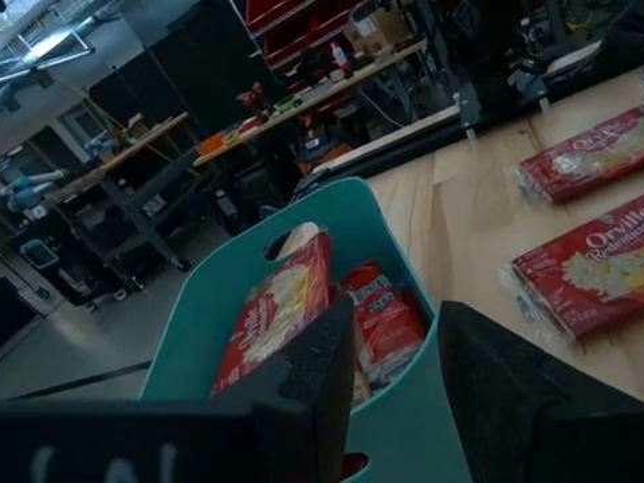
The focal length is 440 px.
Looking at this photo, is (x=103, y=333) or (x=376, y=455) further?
(x=103, y=333)

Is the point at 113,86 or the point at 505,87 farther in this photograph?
the point at 113,86

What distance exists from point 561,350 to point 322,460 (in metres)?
0.27

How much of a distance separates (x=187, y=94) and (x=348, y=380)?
4345 millimetres

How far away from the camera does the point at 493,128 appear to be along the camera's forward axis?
62.6cm

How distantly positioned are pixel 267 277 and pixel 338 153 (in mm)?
2537

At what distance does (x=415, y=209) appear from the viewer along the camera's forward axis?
1.811ft

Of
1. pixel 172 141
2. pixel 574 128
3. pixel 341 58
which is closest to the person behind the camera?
pixel 574 128

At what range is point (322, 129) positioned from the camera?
9.798ft

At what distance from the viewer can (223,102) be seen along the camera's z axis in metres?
3.96

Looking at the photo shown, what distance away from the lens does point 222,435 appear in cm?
3.5

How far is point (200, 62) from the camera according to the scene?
12.901 feet

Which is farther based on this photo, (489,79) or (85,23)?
(85,23)

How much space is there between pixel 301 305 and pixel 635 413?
0.944 feet

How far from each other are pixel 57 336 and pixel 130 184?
1495 mm

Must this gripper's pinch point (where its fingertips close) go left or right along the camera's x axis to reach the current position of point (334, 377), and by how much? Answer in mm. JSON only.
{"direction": "left", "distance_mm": 19}

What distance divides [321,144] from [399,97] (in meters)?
0.70

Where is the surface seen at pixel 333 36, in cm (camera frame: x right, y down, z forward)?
(8.9, -149.4, 318.3)

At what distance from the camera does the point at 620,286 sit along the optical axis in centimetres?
27.5

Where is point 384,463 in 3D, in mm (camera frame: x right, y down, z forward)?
(27, 96, 185)

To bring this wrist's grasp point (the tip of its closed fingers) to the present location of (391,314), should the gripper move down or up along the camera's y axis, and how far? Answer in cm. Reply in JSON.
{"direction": "down", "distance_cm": 3.5}

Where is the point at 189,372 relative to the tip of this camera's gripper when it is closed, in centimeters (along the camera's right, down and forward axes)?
(-11.4, 7.3, 20.9)

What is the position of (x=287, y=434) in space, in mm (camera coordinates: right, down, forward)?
(-3, 20, 45)

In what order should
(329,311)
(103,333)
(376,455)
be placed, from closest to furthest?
(329,311) < (376,455) < (103,333)

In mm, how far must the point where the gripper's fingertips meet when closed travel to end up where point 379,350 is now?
198

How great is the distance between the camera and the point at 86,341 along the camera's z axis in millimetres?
3530

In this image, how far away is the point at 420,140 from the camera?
70.1 cm
